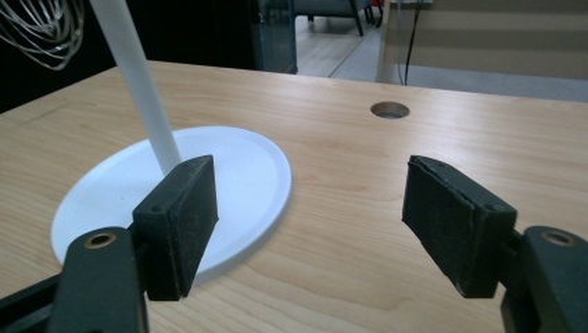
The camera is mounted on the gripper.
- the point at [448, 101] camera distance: 40.3 cm
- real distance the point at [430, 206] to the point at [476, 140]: 29.0 cm
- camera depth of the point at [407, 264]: 21.1 cm
